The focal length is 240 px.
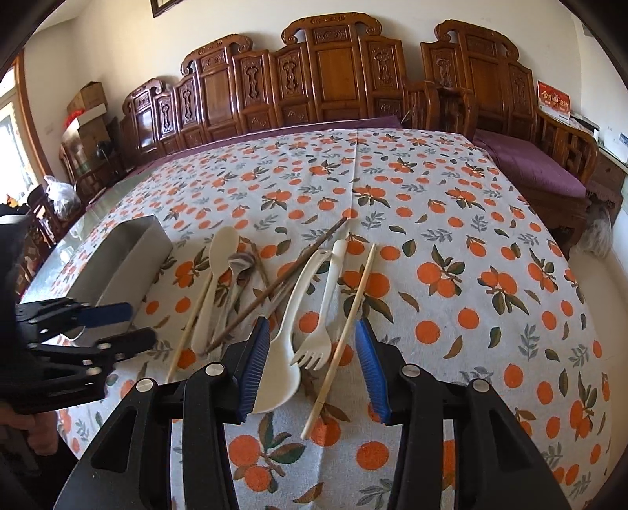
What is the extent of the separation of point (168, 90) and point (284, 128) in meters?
0.960

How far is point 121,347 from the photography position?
12.1cm

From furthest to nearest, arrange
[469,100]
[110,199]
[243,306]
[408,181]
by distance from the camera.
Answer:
[110,199] → [469,100] → [408,181] → [243,306]

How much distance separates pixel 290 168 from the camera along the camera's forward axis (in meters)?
0.424

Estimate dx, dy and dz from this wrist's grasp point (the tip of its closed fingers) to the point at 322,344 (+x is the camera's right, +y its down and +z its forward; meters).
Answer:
(0.006, 0.025, 0.051)

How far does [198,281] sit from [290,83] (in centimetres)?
123.8

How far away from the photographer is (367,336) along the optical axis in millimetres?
108

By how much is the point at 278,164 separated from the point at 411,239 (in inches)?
12.52

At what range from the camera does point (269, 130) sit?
1137 mm

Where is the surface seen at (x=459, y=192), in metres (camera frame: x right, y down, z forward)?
(0.220, -0.108, 0.302)

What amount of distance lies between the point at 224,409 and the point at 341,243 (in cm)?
21.0

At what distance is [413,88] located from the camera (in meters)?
0.663

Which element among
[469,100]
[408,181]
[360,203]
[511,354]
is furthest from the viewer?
[469,100]

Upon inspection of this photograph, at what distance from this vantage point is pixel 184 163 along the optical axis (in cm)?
64.3

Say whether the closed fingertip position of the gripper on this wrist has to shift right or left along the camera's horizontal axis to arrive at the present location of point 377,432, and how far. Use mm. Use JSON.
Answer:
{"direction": "right", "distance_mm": 42}

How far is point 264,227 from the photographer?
0.304 meters

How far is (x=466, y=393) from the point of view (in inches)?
2.52

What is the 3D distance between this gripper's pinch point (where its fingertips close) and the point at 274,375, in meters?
0.058

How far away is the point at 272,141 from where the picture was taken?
58.9 centimetres

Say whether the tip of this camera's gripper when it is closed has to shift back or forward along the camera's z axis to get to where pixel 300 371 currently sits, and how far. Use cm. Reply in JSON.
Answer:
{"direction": "forward", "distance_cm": 3.0}

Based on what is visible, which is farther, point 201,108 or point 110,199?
point 201,108

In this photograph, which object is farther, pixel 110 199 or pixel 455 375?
pixel 110 199

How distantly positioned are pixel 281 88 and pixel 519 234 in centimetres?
128.6

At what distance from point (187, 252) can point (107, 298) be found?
131mm

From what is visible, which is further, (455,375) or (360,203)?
(360,203)

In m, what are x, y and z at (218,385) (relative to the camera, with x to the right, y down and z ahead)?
(-0.031, 0.040, 0.069)

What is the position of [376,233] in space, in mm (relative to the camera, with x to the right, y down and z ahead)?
(72, -35, 263)
